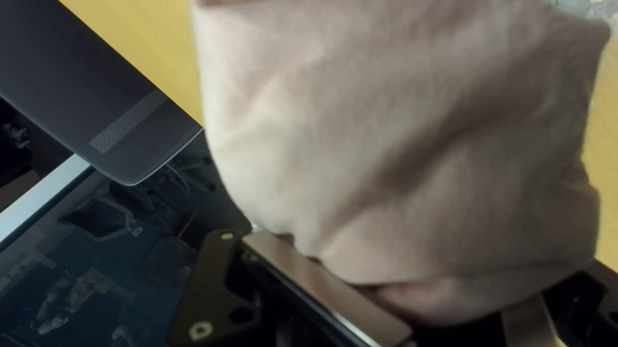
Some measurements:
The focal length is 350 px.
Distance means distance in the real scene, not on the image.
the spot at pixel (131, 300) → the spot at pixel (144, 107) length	2.821 meters
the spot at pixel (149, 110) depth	0.729 meters
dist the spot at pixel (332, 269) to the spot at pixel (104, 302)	3.391 meters
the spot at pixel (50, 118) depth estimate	0.682 meters
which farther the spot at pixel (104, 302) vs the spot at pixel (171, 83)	the spot at pixel (104, 302)
